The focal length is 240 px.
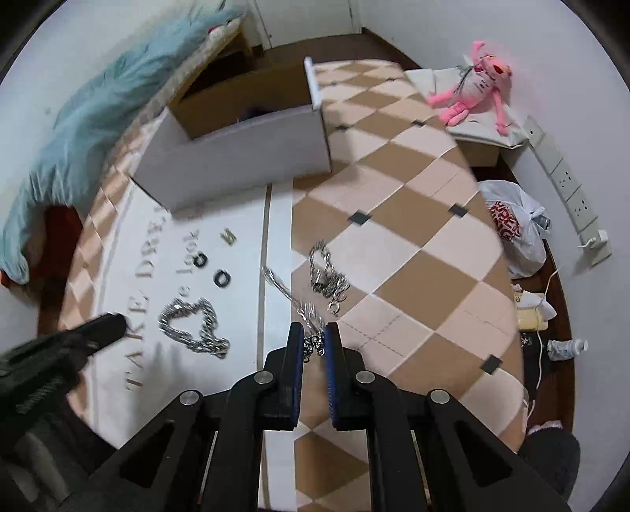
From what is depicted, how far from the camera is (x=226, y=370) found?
0.518 feet

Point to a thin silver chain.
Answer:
[293,299]

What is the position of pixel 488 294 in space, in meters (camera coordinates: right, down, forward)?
(0.126, 0.019, 0.140)

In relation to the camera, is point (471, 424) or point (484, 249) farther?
point (484, 249)

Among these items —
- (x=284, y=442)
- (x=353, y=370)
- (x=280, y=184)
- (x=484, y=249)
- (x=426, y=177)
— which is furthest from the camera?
(x=280, y=184)

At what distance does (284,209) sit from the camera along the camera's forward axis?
0.199 meters

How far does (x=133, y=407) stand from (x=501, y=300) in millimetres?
330

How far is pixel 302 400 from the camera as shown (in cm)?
14.2

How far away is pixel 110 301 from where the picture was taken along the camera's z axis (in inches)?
8.11

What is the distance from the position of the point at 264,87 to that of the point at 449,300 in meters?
0.277

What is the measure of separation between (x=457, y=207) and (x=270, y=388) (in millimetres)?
187

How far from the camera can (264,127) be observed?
0.503ft

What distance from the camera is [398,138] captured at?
0.209 metres

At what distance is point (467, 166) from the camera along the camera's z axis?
18.3 cm

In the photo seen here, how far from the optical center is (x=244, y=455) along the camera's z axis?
4.2 cm

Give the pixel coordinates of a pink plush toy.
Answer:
(478,85)

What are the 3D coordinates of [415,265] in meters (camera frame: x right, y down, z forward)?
(0.072, -0.001, 0.160)

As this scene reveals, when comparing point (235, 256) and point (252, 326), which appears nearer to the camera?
point (252, 326)

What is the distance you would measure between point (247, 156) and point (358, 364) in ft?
0.562
